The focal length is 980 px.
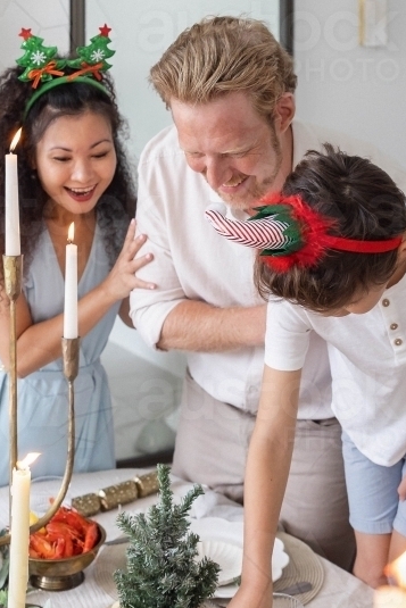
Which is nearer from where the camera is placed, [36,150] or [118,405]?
[36,150]

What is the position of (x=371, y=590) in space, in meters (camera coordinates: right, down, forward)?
(0.24, 0.41, 1.40)

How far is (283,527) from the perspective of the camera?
5.95 ft

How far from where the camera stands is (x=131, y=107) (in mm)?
3221

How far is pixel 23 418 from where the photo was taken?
2.06 m

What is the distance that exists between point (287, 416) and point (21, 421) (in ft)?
2.68

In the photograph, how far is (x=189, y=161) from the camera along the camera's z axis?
1607 mm

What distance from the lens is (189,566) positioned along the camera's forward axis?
46.6 inches

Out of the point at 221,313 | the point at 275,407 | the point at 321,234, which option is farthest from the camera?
the point at 221,313

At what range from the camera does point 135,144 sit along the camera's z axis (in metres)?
3.24

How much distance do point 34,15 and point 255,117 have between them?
64.9 inches

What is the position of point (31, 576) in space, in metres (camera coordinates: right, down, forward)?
(-0.24, 0.38, 1.37)

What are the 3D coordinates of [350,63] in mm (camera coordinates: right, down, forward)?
(582, -950, 3901)

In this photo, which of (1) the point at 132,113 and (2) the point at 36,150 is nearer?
(2) the point at 36,150

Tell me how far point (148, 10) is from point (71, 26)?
0.31 m

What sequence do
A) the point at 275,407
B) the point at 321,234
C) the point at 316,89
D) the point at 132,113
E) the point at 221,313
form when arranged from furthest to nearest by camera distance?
the point at 316,89 > the point at 132,113 > the point at 221,313 > the point at 275,407 > the point at 321,234

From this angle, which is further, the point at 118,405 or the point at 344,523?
the point at 118,405

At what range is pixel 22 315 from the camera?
6.45 ft

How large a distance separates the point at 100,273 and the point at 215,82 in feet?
2.33

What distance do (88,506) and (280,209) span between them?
660mm

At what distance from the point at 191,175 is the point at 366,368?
1.78ft

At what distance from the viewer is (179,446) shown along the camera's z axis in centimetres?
209

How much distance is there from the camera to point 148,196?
1.90 meters
